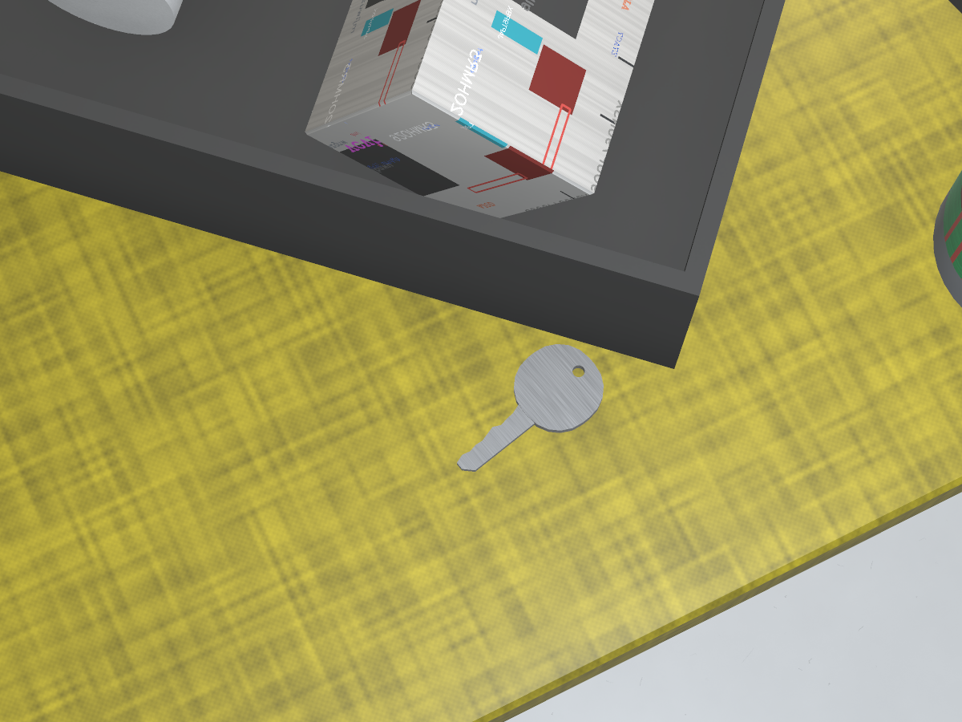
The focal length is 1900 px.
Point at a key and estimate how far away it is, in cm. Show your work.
Location: (543, 400)
Opposite edges: (475, 471), (588, 358)
Apparent span = √((588 - 475)² + (471 - 358)²) = 160 px
True span ≈ 5.2 cm
Depth = focal length · true span / apparent span = 1900 · 5.2 / 160 = 61.8 cm
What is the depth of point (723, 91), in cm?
64.4
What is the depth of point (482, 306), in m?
0.618
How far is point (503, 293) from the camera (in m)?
0.599
